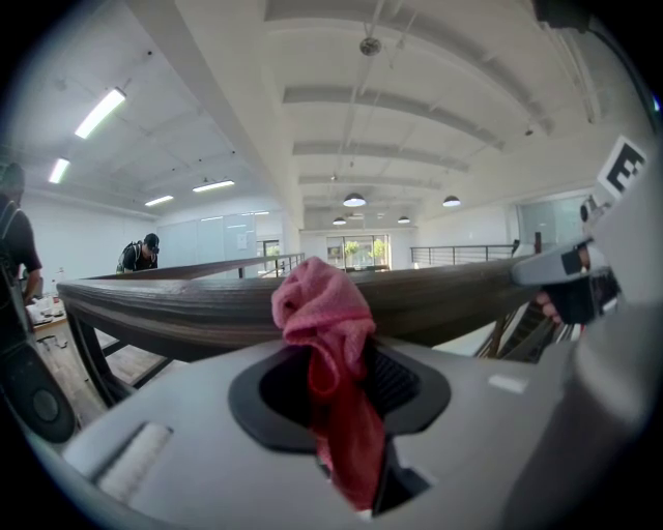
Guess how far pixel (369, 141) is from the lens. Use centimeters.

327.1 cm

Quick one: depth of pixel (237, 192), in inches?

168.9 in

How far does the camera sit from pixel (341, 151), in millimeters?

3469 mm

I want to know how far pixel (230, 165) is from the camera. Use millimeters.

3470 mm

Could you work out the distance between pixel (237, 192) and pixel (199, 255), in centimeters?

241.9 cm

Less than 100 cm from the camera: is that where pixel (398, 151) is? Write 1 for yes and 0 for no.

0

